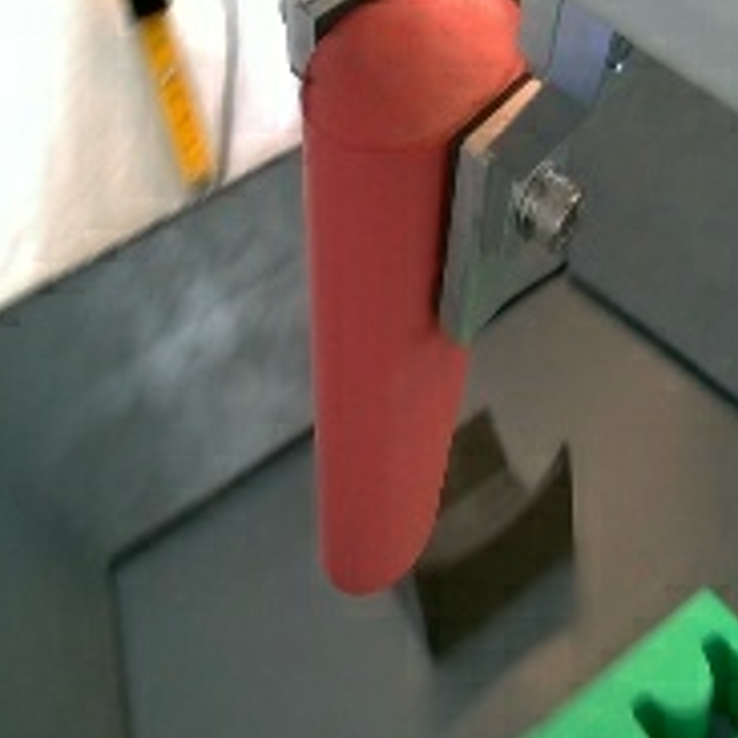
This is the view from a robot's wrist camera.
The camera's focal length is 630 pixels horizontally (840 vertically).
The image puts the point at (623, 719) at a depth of 0.325 m.
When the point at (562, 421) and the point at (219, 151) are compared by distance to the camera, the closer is the point at (562, 421).
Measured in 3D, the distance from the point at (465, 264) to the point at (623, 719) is 0.274 m.
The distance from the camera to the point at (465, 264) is 0.125 m.
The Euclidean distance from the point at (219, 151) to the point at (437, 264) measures 0.634 m.
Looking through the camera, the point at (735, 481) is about 0.458 m away.
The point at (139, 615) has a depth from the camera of 0.518 m.
